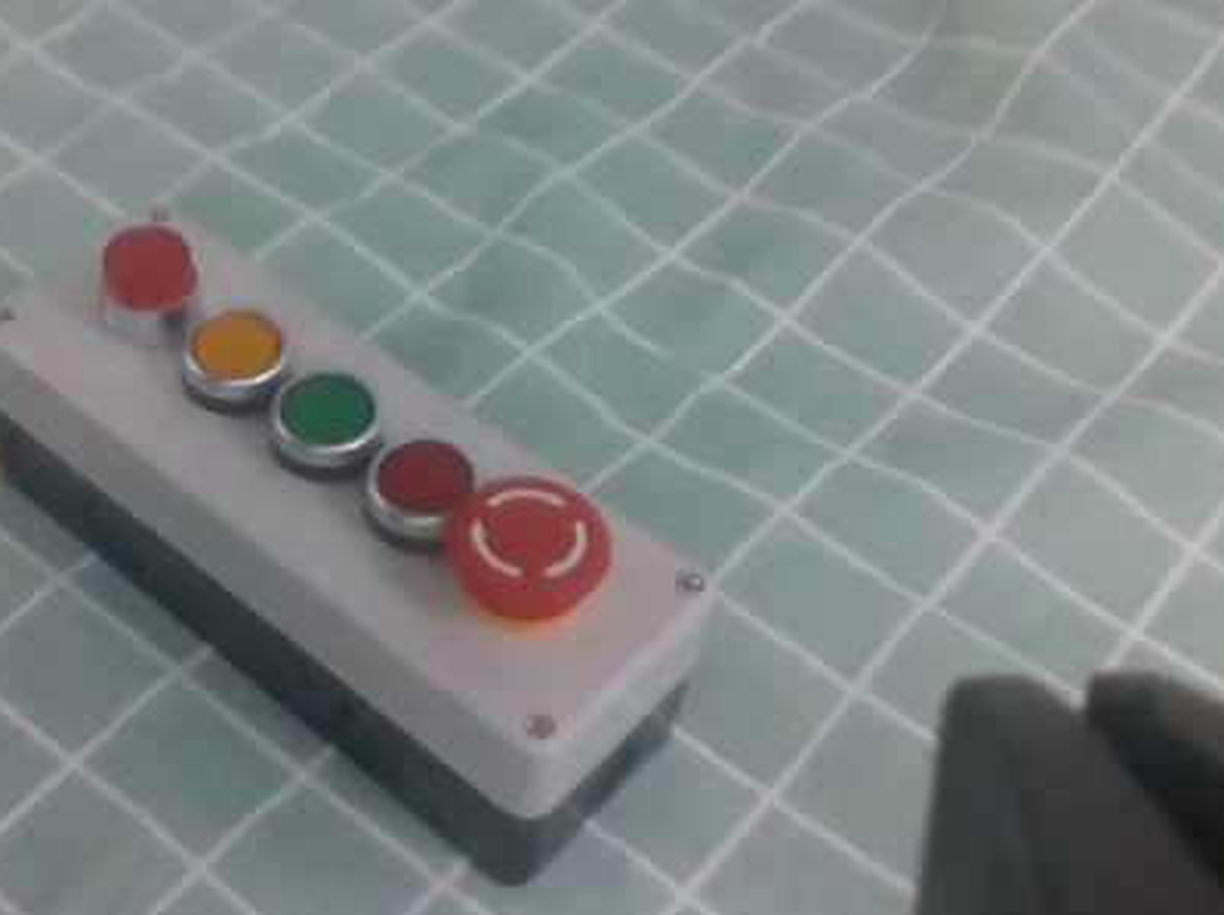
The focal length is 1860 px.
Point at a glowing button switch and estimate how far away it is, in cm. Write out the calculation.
Position in the image: (525, 537)
Edges: (473, 494), (582, 603)
Apparent size = sqrt((582 - 473)^2 + (603 - 494)^2) = 154 px
Physical size: about 3.7 cm
Depth = focal length * physical size / apparent size = 1860 * 3.7 / 154 = 44.7 cm
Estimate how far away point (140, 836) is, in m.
0.484
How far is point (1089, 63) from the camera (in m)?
0.721
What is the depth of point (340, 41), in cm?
68.6
